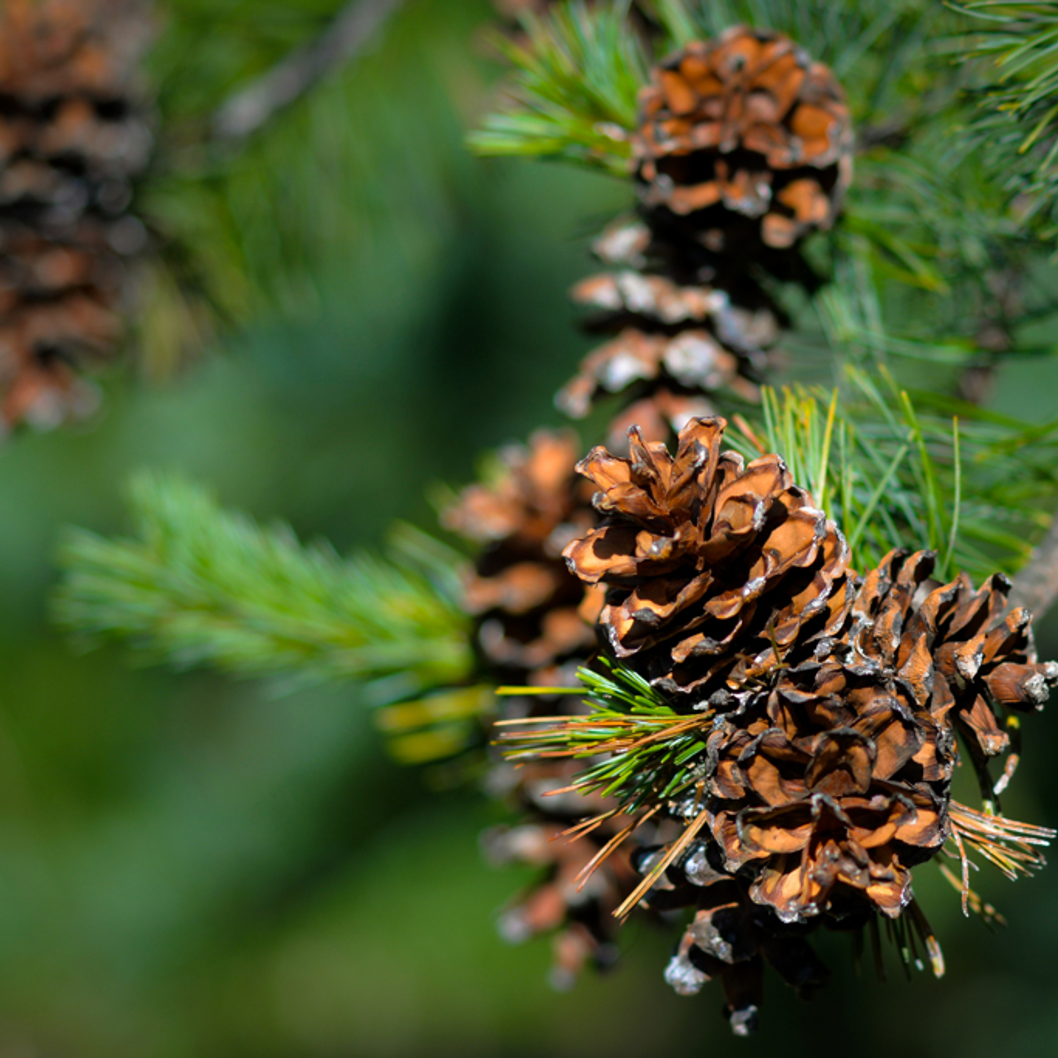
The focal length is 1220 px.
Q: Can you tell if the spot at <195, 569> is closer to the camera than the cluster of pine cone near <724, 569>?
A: No
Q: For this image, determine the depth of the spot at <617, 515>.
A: Roughly 16.1 cm
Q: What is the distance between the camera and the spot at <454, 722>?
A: Roughly 25.7 cm
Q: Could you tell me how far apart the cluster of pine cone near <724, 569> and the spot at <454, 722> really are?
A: Roughly 11.1 cm
